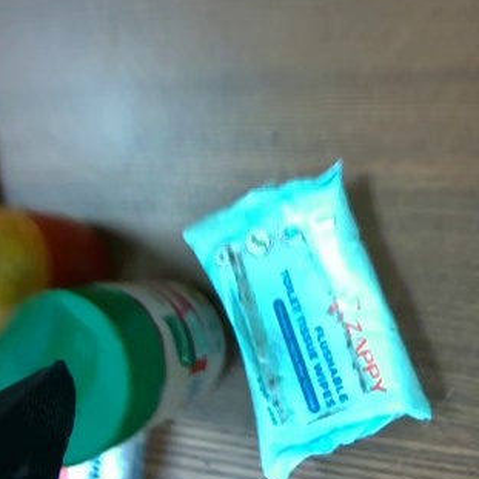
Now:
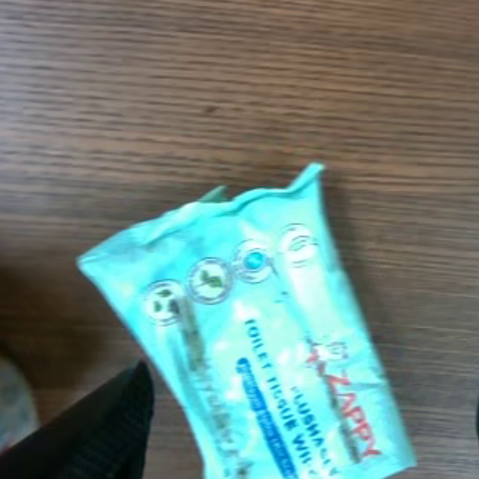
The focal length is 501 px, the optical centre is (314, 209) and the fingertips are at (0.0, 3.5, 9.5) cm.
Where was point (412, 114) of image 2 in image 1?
[422, 127]
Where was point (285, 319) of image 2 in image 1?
[312, 274]
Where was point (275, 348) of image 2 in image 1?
[303, 295]
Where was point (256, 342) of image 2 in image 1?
[289, 289]
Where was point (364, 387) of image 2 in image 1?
[374, 335]
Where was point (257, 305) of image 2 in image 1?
[291, 262]
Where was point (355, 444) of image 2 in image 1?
[364, 378]
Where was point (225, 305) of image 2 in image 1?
[266, 259]
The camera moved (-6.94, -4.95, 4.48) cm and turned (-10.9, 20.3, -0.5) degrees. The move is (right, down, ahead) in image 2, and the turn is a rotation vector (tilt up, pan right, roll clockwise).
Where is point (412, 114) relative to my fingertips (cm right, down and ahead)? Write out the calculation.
In image 1: (422, 127)
Lens distortion: small
Corrected for the turn = (422, 127) rotated by (10.9, -20.3, 0.5) degrees = (244, 26)
Shift in x = 244 - 412 = -168 px
Pixels from centre = 244 - 314 = -70 px
Depth = (focal length · move right - pixels from centre · move ahead) / shift = (501 · (-6.94) - (-70) · 4.48) / (-168) = (-3476.94 - (-313.6)) / (-168) = -3163.34 / (-168) = 18.8 cm
Right of the camera = (x - centre x) · depth / focal length = (412 - 314) · 18.8 / 501 = 3.7 cm
Down from the camera = (y - centre y) · depth / focal length = (114 - 209) · 18.8 / 501 = -3.6 cm
Offset = (right, down, depth) - fingertips = (3.7, -3.6, 18.8) - (0.0, 3.5, 9.5) = (3.7, -7.1, 9.3) cm
Between the fingers? no
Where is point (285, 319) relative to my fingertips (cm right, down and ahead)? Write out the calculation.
In image 1: (312, 274)
Lens distortion: small
Corrected for the turn = (312, 274) rotated by (10.9, -20.3, 0.5) degrees = (126, 178)
Shift in x = 126 - 285 = -159 px
Pixels from centre = 126 - 314 = -188 px
Depth = (focal length · move right - pixels from centre · move ahead) / shift = (501 · (-6.94) - (-188) · 4.48) / (-159) = (-3476.94 - (-842.24)) / (-159) = -2634.7 / (-159) = 16.6 cm
Right of the camera = (x - centre x) · depth / focal length = (285 - 314) · 16.6 / 501 = -1.0 cm
Down from the camera = (y - centre y) · depth / focal length = (319 - 209) · 16.6 / 501 = 3.6 cm
Offset = (right, down, depth) - fingertips = (-1.0, 3.6, 16.6) - (0.0, 3.5, 9.5) = (-1.0, 0.1, 7.1) cm
Between the fingers? no
